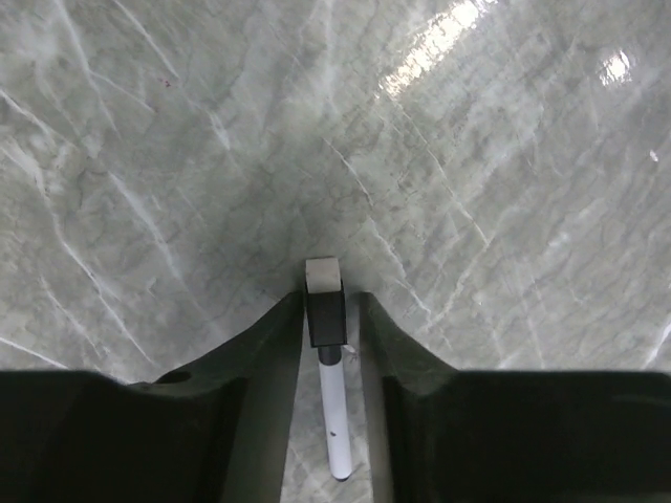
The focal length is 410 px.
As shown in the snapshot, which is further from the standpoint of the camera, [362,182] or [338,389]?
[338,389]

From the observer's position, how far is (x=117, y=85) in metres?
0.12

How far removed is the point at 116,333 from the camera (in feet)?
0.50

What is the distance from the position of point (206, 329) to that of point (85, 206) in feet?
0.19

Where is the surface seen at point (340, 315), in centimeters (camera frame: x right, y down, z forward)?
(-0.1, 2.3, 14.1)

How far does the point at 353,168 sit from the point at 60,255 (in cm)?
10.2

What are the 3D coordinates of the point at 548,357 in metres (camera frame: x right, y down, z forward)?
(0.087, 0.046, 0.174)

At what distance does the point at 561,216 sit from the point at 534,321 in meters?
0.04

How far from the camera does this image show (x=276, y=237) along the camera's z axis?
0.459 ft

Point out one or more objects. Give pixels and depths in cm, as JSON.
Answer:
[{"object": "pen", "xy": [331, 419], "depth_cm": 17.0}]

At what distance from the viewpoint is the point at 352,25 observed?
0.11m

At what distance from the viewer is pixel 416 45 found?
0.383 ft

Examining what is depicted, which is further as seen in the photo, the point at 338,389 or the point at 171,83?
the point at 338,389

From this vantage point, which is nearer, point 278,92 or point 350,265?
point 278,92

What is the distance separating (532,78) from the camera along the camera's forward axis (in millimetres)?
123

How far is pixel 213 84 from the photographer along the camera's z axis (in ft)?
0.39

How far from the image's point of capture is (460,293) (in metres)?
0.16

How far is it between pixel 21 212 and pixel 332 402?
12.8 cm
